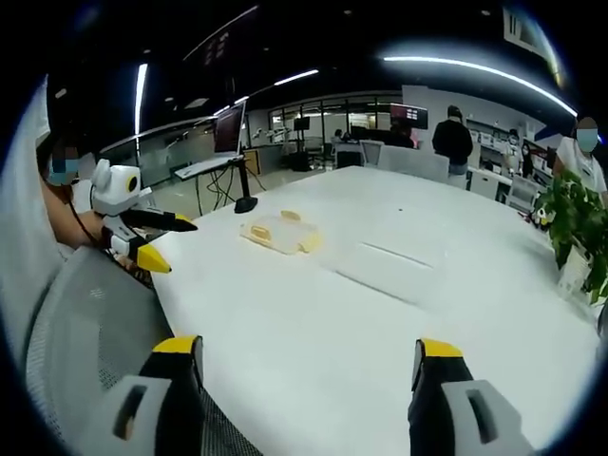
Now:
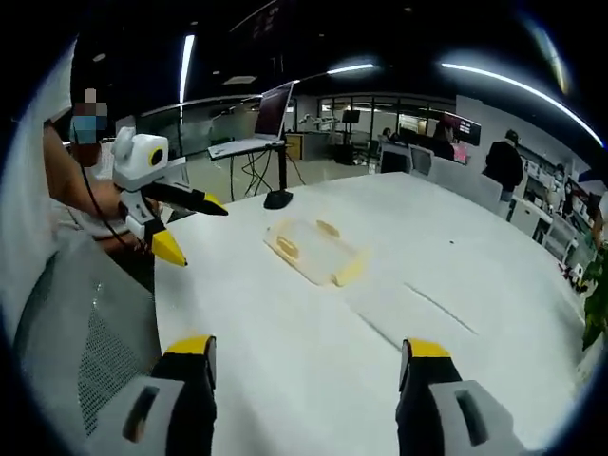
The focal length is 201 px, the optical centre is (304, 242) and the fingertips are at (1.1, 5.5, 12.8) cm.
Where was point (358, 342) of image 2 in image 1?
[330, 286]
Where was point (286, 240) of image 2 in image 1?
[259, 227]
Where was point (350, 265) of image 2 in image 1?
[312, 237]
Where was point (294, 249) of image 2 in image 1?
[265, 232]
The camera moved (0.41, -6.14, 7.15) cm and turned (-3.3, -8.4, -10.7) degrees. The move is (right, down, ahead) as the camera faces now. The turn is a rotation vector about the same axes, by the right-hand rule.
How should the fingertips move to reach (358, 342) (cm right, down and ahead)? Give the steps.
Same point in image 1: (330, 286)
Lens distortion: too large to triangulate
Depth by eye ≈ 21.1 cm
Right of the camera ≈ 6.4 cm
Down from the camera ≈ 11.9 cm
From the fingertips = (right, down, depth) − fingertips = (6.4, 11.9, 21.1) − (1.1, 5.5, 12.8) = (5.3, 6.4, 8.3) cm
Would closing now pinch that exact spot? no
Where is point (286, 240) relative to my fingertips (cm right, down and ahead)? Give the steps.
Same point in image 1: (259, 227)
Lens distortion: small
Corrected for the turn = (259, 227) rotated by (3.3, 8.4, 10.7) degrees = (293, 210)
Parallax in y = 210 − 240 = -30 px
Pixels from centre = 210 − 242 = -32 px
Depth = (focal length × move down − pixels from centre × move ahead) / parallax = (201 × (-6.14) − (-32) × 7.15) / (-30) = (-1234.14 − (-228.8)) / (-30) = -1005.34 / (-30) = 33.5 cm
Right of the camera = (x − centre x) × depth / focal length = (286 − 304) × 33.5 / 201 = -3.0 cm
Down from the camera = (y − centre y) × depth / focal length = (240 − 242) × 33.5 / 201 = -0.3 cm
From the fingertips = (right, down, depth) − fingertips = (-3.0, -0.3, 33.5) − (1.1, 5.5, 12.8) = (-4.1, -5.8, 20.7) cm
Would closing now pinch that exact spot? no
